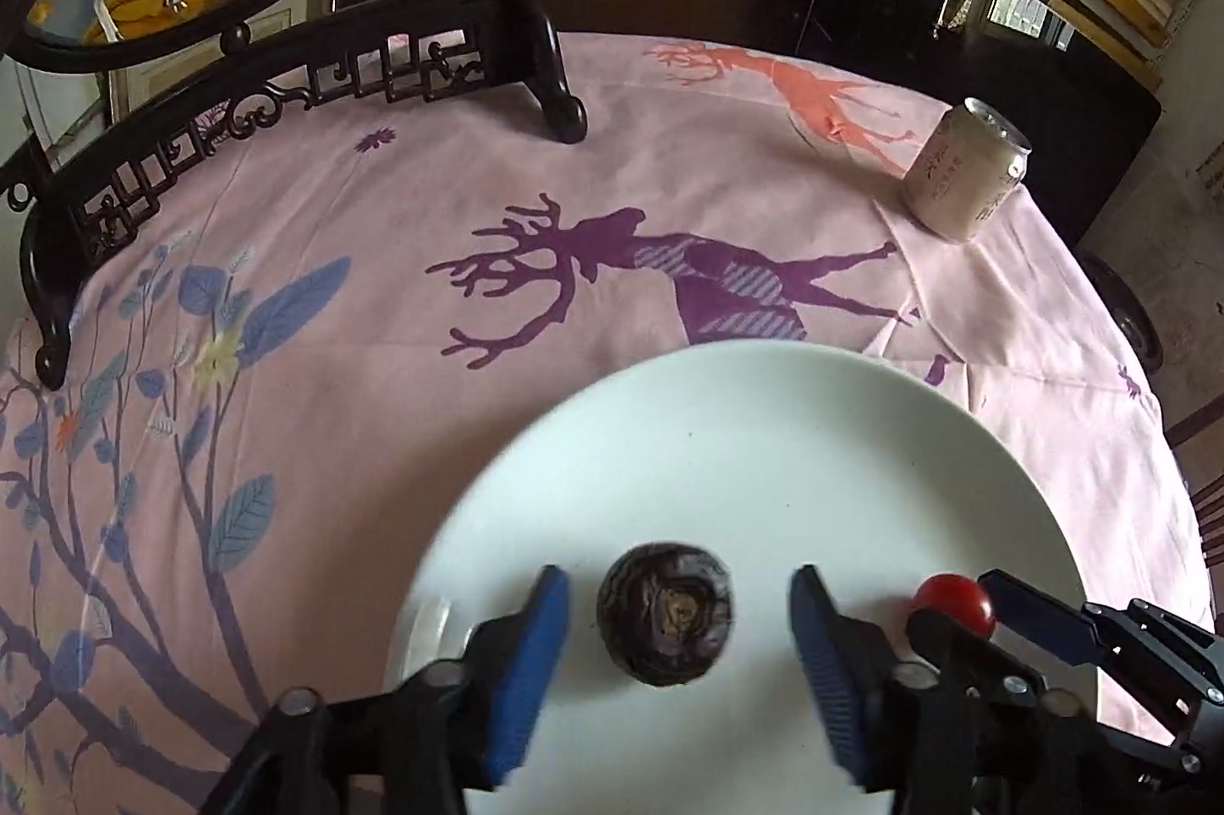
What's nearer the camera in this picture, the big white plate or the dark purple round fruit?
the dark purple round fruit
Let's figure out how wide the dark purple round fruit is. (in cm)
3.8 cm
